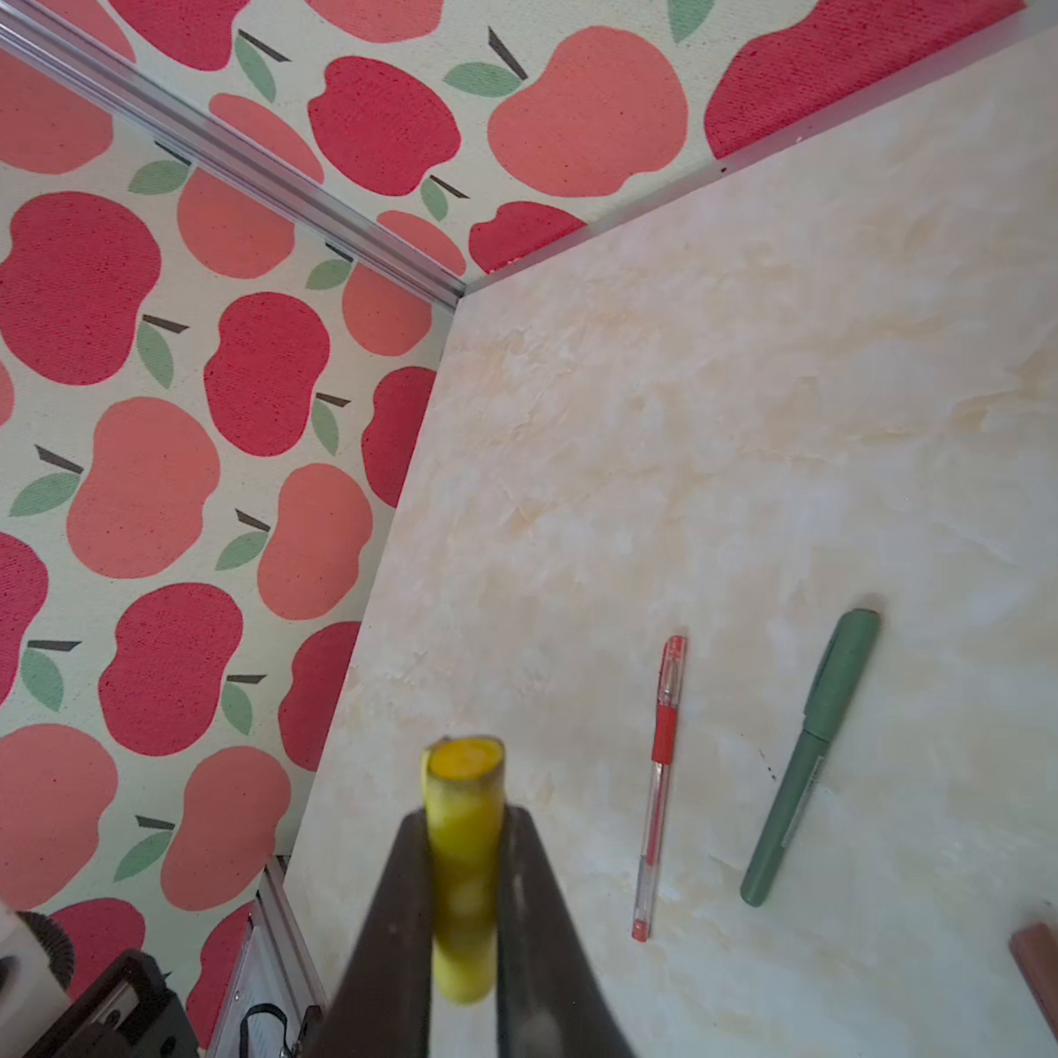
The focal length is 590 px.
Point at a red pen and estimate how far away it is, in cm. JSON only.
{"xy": [668, 692], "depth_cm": 34.2}
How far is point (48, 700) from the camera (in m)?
0.617
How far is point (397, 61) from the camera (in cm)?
49.9
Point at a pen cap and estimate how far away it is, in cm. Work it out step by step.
Pixel: (856, 629)
Endpoints: (813, 734), (864, 609)
Span in pixels = √((864 - 813)² + (734 - 609)²) = 135 px
Actual span ≈ 5.8 cm
Distance from the camera = focal length × actual span / span in pixels = 590 × 5.8 / 135 = 25.3 cm
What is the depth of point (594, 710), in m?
0.390
